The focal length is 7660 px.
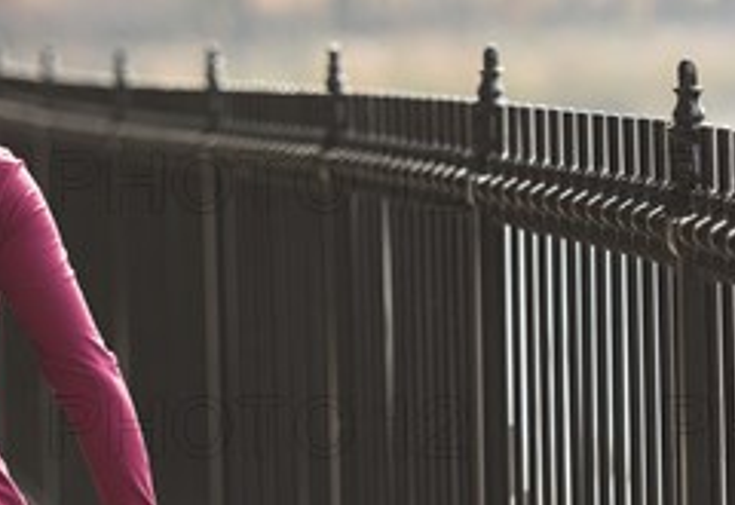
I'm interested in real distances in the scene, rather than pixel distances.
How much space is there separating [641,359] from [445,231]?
101 inches

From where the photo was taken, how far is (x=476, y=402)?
1363cm

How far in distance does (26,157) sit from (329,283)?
8.74 metres

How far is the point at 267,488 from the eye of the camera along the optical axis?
17.4 meters

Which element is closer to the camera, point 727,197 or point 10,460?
point 727,197

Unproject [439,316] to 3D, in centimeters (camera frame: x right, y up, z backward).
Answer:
(13, -12, -1419)

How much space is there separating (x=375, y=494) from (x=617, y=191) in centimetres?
357

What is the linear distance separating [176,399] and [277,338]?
8.07ft

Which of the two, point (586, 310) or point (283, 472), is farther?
point (283, 472)

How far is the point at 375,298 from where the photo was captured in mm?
15258

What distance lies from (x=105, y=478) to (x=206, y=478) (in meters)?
8.61

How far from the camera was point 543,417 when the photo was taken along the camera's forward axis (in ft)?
41.8

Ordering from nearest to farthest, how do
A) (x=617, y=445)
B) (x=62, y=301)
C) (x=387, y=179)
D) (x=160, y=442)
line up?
(x=62, y=301)
(x=617, y=445)
(x=387, y=179)
(x=160, y=442)

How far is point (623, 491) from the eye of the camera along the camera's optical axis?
465 inches

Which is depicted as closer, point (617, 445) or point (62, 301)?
point (62, 301)

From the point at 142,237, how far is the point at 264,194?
3.19 m

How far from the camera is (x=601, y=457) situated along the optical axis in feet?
39.3

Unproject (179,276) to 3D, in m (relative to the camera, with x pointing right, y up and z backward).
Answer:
(-0.48, -0.06, -19.45)

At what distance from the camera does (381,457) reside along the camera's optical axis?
49.7 feet

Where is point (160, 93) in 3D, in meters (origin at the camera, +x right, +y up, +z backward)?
(-0.54, 0.42, -20.03)

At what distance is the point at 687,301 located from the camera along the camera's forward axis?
11.0m

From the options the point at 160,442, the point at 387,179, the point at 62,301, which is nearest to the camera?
the point at 62,301

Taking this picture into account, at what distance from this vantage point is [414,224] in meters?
14.6
